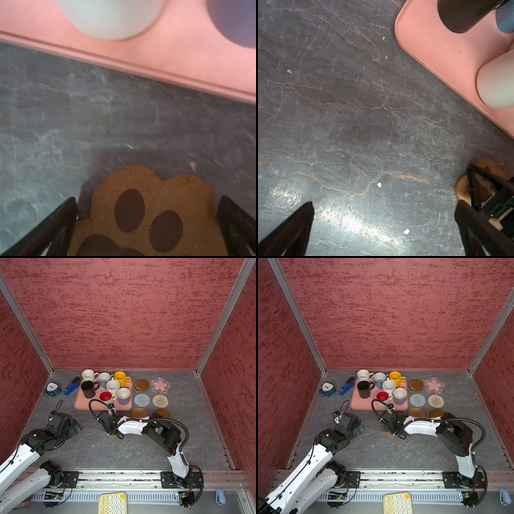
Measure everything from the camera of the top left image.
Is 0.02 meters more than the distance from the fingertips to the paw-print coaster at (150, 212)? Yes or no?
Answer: Yes
